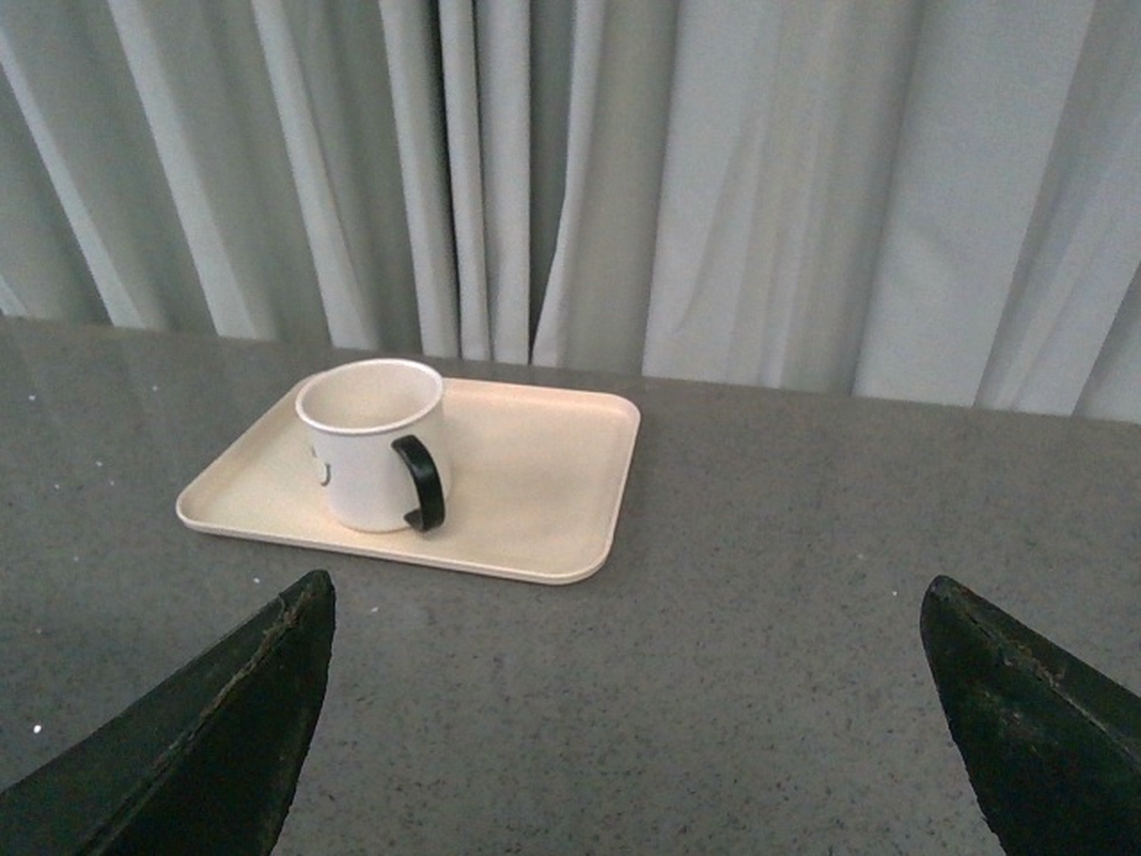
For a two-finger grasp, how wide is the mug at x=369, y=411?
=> 8.3cm
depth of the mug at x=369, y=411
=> 50.4cm
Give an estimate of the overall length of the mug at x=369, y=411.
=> 11.9cm
